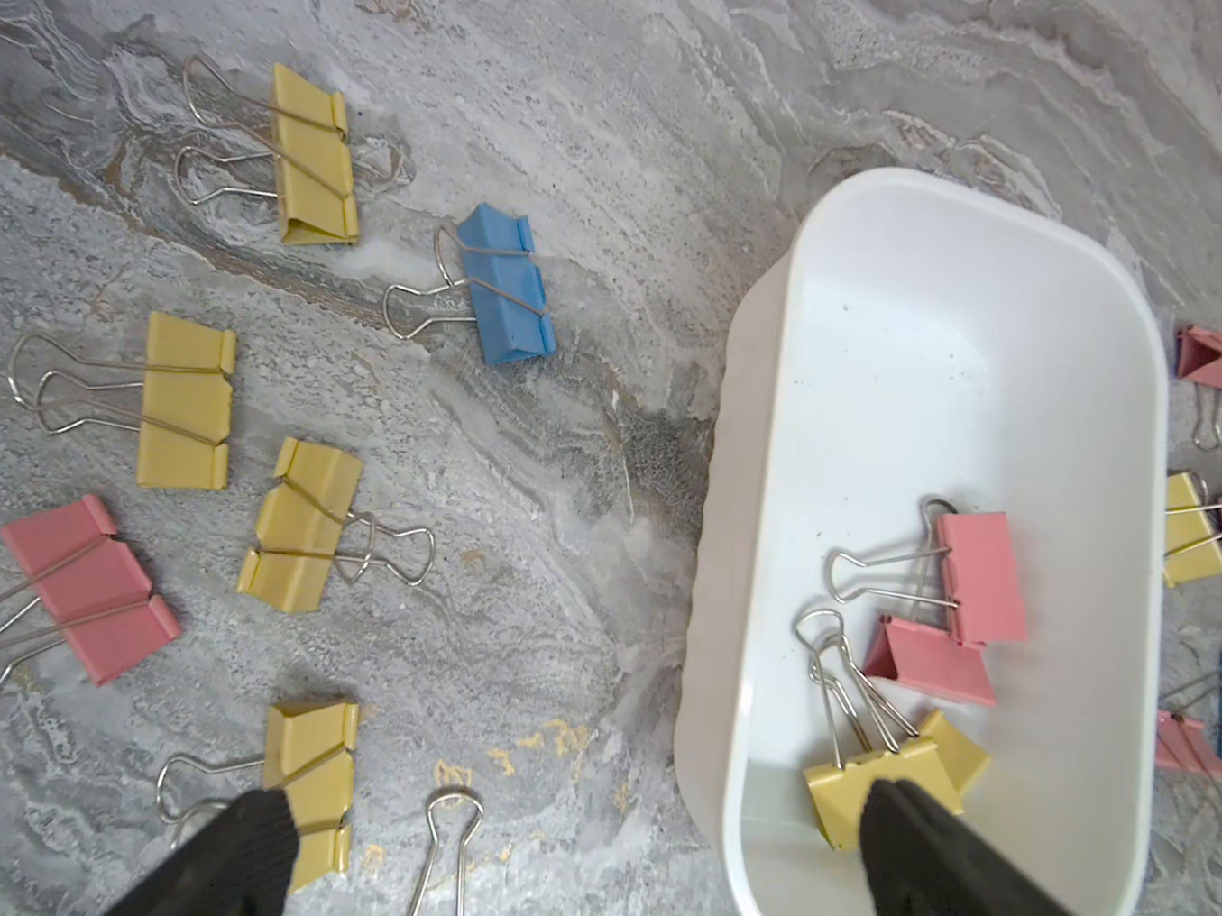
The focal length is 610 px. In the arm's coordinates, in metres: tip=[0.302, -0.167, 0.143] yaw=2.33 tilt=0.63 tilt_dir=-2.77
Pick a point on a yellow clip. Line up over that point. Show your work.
Yellow clip: at (841, 789)
Where the gripper would land: (484, 650)
Gap right in the image ≈ 0.134 m
Gap up in the image ≈ -0.053 m
Image right, in the arm's axes = (cos(yaw), sin(yaw)) = (cos(2.33), sin(2.33)) = (-0.688, 0.725)
Image up, in the arm's axes = (-sin(yaw), cos(yaw)) = (-0.725, -0.688)
Move = gap right · image right + gap up · image up = 0.134 · (-0.688, 0.725) + (-0.053) · (-0.725, -0.688) = (-0.054, 0.134) m
Goal = tip + move = (0.302, -0.167) + (-0.054, 0.134) = (0.248, -0.033) m
Length of the move = √((-0.054)² + 0.134²) = 0.144 m
Lined up before the move (within 0.02 m)? 0.144 ≥ 0.02, so no
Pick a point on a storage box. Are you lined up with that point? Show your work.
Storage box: at (936, 349)
Where the gripper would land: (484, 650)
Gap right in the image ≈ 0.204 m
Gap up in the image ≈ 0.116 m
Image right, in the arm's axes = (cos(yaw), sin(yaw)) = (cos(2.33), sin(2.33)) = (-0.688, 0.725)
Image up, in the arm's axes = (-sin(yaw), cos(yaw)) = (-0.725, -0.688)
Move = gap right · image right + gap up · image up = 0.204 · (-0.688, 0.725) + 0.116 · (-0.725, -0.688) = (-0.224, 0.068) m
Goal = tip + move = (0.302, -0.167) + (-0.224, 0.068) = (0.078, -0.099) m
Length of the move = √((-0.224)² + 0.068²) = 0.234 m
Lined up (within 0.02 m)? 0.234 ≥ 0.02, so no
